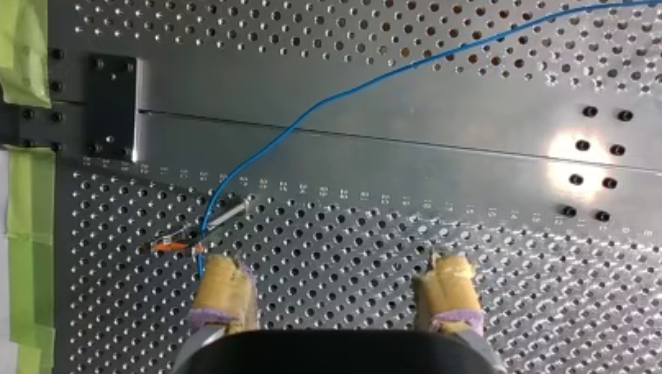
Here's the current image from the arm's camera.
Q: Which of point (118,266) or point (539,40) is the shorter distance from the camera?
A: point (539,40)
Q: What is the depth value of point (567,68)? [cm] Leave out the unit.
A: 44.0
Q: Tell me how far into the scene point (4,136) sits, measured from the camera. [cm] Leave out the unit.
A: 50.7
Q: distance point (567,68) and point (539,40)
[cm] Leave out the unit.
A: 3.6
